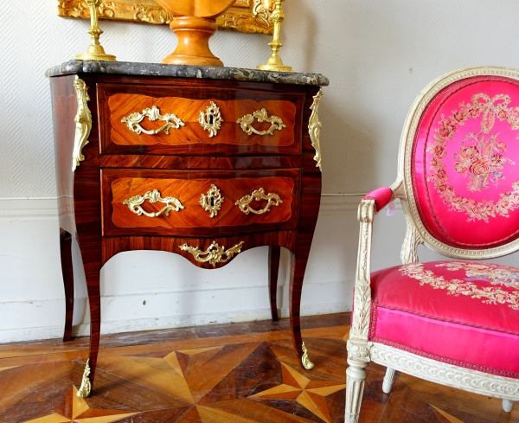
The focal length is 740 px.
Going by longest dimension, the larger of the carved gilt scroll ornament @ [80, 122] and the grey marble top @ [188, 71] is the grey marble top.
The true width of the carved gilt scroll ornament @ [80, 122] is 0.04m.
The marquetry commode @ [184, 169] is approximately 0.67m in width.
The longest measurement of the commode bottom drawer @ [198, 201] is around 0.50m.
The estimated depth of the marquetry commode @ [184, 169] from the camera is 1.89m.
